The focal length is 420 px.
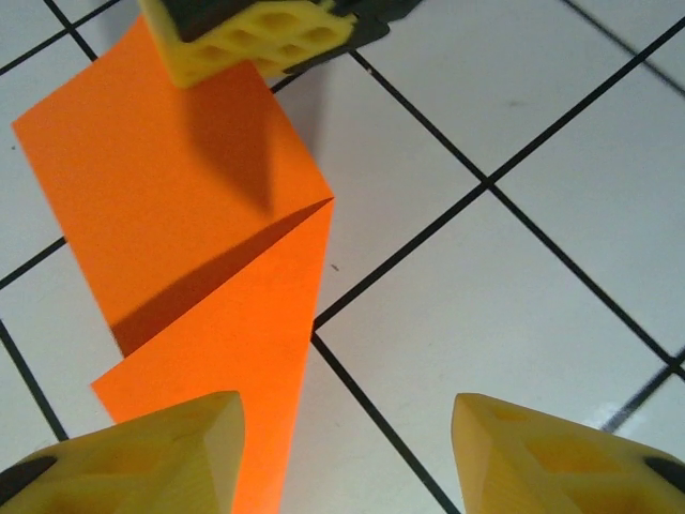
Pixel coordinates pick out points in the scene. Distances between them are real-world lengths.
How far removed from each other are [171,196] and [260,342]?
5.4 cm

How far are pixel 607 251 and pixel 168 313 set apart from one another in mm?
171

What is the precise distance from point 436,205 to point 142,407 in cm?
13.5

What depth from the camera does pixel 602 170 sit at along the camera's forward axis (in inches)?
7.22

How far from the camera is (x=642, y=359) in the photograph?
0.162 metres

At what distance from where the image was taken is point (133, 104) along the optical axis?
0.140 m

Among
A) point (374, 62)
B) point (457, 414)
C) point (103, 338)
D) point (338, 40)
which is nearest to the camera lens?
point (457, 414)

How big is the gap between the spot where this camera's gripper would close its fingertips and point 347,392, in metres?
0.071

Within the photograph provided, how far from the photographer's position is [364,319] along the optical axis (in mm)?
170

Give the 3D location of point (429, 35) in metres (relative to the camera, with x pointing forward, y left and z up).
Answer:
(0.206, -0.044, 0.110)

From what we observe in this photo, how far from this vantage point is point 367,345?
16.8 cm

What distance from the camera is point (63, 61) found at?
0.211 metres

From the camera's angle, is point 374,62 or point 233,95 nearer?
point 233,95

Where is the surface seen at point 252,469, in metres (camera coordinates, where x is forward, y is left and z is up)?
(0.136, 0.029, -0.068)

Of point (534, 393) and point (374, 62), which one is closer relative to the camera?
point (534, 393)

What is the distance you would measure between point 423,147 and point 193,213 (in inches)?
4.24

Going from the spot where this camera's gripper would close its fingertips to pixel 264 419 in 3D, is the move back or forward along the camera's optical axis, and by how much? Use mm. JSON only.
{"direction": "forward", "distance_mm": 41}

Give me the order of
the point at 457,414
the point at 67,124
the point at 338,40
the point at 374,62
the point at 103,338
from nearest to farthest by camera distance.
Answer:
the point at 457,414
the point at 338,40
the point at 67,124
the point at 103,338
the point at 374,62

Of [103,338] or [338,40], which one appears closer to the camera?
[338,40]

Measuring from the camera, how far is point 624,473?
6.1 cm

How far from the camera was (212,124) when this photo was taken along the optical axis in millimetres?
129

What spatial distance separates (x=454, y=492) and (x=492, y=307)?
0.070 metres

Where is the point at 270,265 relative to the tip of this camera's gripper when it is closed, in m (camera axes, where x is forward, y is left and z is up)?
(0.030, 0.022, 0.033)

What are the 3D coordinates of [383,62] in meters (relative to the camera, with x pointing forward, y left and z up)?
(0.203, -0.021, 0.095)

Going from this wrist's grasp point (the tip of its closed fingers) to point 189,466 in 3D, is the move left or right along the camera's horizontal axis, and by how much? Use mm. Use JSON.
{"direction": "left", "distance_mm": 24}

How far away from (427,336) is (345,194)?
70 millimetres

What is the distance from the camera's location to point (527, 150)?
0.188 m
